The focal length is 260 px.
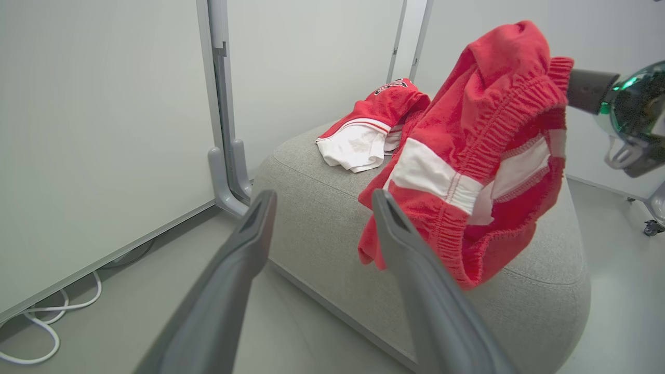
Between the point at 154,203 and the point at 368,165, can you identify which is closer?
the point at 368,165

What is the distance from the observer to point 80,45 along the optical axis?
0.393 metres

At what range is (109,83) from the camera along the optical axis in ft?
1.466

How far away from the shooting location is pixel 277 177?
465mm

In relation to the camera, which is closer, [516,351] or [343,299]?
[516,351]

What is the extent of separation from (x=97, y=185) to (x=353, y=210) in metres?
0.513

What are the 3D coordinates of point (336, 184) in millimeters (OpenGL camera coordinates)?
(7, -10, -410)

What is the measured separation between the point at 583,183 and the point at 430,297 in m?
1.695

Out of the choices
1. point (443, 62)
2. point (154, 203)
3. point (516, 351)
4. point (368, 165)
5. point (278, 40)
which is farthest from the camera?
point (443, 62)

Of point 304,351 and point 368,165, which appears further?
point 304,351

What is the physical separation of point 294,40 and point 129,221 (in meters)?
0.668

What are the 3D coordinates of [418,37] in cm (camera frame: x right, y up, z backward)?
(44.7, 73.5, -130.8)

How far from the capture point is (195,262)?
0.654 metres

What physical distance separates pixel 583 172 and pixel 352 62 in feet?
4.051

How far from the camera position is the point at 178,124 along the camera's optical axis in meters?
0.587

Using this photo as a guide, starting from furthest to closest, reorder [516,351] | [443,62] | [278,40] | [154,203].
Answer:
1. [443,62]
2. [278,40]
3. [154,203]
4. [516,351]

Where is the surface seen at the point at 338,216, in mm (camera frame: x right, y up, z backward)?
(9, -59, -394)

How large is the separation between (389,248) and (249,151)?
31.22 inches

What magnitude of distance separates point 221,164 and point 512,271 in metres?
0.702

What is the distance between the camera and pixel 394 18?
124.1 centimetres

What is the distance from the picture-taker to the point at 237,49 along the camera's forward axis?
64.1cm

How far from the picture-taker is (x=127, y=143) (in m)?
0.508

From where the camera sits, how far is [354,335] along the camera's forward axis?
1.770 ft
